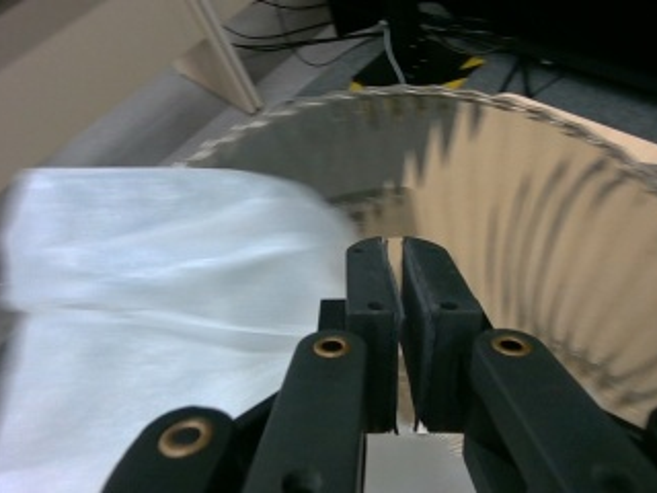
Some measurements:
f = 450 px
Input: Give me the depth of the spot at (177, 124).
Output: Around 181.0 centimetres.
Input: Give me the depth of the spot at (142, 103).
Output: Around 196.8 centimetres.
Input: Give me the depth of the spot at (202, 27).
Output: Around 140.4 centimetres.
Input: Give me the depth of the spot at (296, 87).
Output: Around 170.3 centimetres.
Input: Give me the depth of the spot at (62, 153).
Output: Around 191.6 centimetres.
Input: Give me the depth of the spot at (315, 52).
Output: Around 179.2 centimetres.
